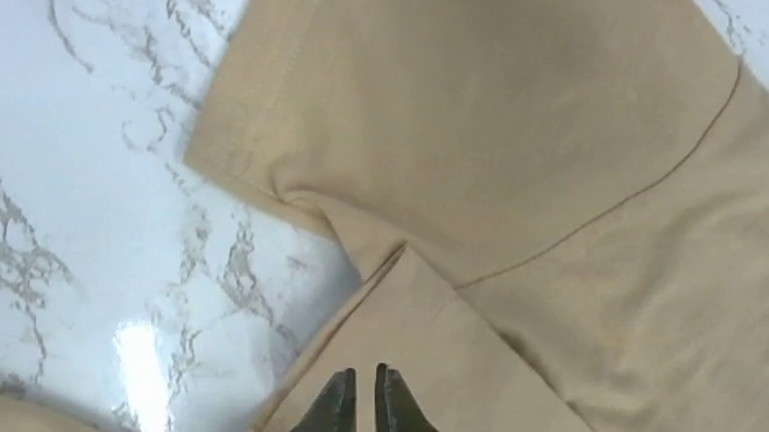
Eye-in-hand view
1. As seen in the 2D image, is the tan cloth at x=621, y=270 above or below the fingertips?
Above.
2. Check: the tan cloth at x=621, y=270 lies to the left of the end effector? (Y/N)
N
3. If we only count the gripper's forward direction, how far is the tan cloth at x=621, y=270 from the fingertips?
Approx. 0.089 meters.
